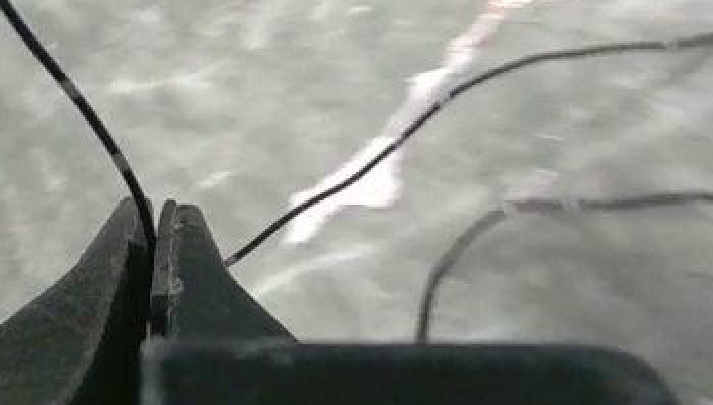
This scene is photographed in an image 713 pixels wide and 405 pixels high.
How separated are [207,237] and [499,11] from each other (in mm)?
125

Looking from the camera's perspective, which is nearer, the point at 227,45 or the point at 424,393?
the point at 424,393

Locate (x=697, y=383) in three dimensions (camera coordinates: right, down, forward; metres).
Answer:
(0.064, 0.034, 0.187)

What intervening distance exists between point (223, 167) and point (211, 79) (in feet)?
0.09

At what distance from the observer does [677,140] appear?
0.20 metres

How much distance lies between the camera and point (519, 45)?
0.716 feet

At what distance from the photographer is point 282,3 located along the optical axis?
0.830 ft

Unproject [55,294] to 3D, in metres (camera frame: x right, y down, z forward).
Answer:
(-0.034, 0.011, 0.098)

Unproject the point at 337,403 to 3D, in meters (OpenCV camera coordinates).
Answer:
(-0.001, 0.007, 0.034)

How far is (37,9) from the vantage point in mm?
304

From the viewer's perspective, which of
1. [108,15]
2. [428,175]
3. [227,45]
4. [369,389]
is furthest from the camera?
[108,15]

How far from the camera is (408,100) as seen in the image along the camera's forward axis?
0.23 meters

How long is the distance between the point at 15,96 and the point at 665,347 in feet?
0.72

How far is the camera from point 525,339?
20.3 cm

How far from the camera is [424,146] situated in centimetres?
22.3

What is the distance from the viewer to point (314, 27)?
24.6 centimetres

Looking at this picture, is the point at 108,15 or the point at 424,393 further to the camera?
the point at 108,15

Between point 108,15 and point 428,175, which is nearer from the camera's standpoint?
point 428,175

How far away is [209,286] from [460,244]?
119 mm

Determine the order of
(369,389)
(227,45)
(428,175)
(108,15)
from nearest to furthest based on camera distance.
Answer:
(369,389) < (428,175) < (227,45) < (108,15)

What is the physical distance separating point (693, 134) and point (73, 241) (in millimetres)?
176

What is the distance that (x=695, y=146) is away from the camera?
0.20 m

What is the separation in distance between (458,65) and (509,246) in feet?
0.15
